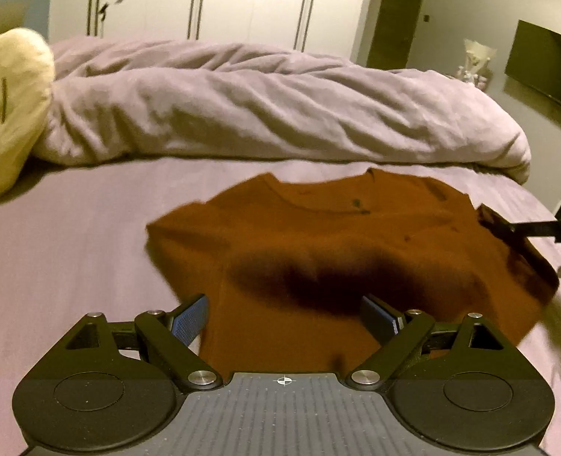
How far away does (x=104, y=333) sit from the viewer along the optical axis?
7.2 cm

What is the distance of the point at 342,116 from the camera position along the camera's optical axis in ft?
1.420

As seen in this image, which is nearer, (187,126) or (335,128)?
(187,126)

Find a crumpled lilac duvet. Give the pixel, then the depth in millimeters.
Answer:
[245,104], 392 millimeters

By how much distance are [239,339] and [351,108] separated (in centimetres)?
42.1

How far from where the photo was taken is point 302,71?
0.503m

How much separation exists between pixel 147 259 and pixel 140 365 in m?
0.207

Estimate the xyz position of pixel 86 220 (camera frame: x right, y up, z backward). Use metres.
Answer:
(-0.229, 0.010, -0.268)

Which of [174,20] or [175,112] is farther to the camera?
[174,20]

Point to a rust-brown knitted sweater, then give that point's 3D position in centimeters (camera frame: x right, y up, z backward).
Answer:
(319, 245), at (3.1, -1.4, -21.9)

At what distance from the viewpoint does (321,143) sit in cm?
42.7

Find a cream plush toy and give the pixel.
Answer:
[12, 108]

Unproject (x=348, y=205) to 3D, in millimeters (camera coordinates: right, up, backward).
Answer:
(85, 28, -338)

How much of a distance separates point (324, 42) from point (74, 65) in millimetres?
1923

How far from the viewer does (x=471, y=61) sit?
146.9 centimetres

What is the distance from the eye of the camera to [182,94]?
0.362 metres

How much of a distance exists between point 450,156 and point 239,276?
0.544 metres

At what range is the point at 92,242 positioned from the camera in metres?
0.246

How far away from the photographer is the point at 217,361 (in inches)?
6.70

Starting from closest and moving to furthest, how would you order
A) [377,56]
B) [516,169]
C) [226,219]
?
1. [226,219]
2. [516,169]
3. [377,56]

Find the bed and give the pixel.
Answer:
(60, 263)
